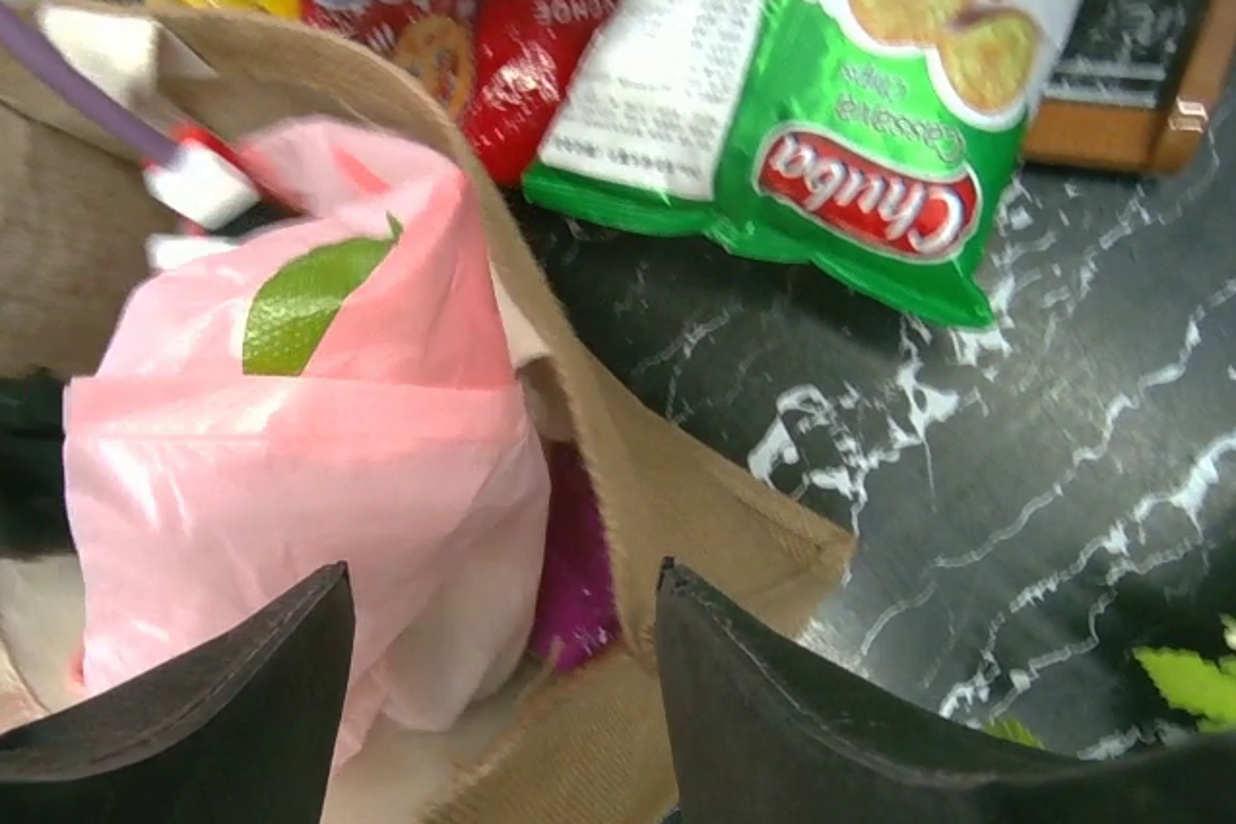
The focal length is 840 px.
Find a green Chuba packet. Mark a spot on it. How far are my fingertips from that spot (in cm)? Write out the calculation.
Where the fingertips would meet: at (501, 582), depth ≈ 14.9 cm
Green Chuba packet: at (798, 126), depth ≈ 27.7 cm
Ahead = object depth - fingertip depth = 27.7 - 14.9 = 12.8 cm
Right of the fingertips ≈ 9.7 cm
Down from the fingertips ≈ -13.4 cm
Straight-line distance = √(ahead² + right² + down²) = √(12.8² + 9.7² + (-13.4)²) = 20.9 cm
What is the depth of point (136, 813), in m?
0.06
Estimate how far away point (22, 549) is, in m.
0.24
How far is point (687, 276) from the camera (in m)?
0.40
